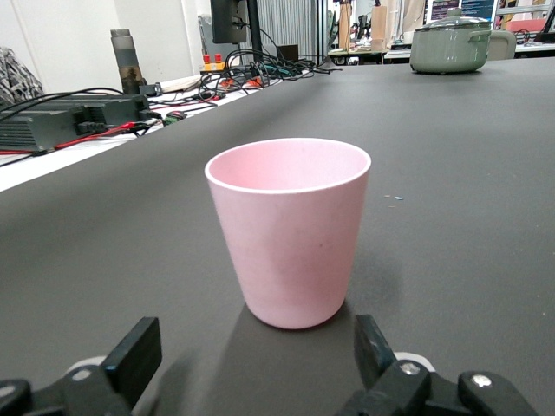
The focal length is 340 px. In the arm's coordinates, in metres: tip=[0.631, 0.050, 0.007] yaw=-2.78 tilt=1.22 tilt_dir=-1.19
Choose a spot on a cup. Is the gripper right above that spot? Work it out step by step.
Cup: at (288, 195)
Spot straight below the gripper: (259, 338)
Error right in the picture ≈ 0.021 m
Error up in the picture ≈ -0.007 m, ignoring height (the point only appears above the landing spot because of the viewpoint)
Picture right, in the arm's axes = (cos(yaw), sin(yaw)) = (cos(-2.78), sin(-2.78)) = (-0.935, -0.354)
Picture up, in the arm's axes = (-sin(yaw), cos(yaw)) = (0.354, -0.935)
Move = error right * picture right + error up * picture up = 0.021 * (-0.935, -0.354) + (-0.007) * (0.354, -0.935) = (-0.022, -0.001) m
New position = tip + move = (0.631, 0.050) + (-0.022, -0.001) = (0.609, 0.049) m
Distance to move = sqrt((-0.022)^2 + (-0.001)^2) = 0.022 m
Lined up (within 0.02 m)? 0.022 >= 0.02, so no
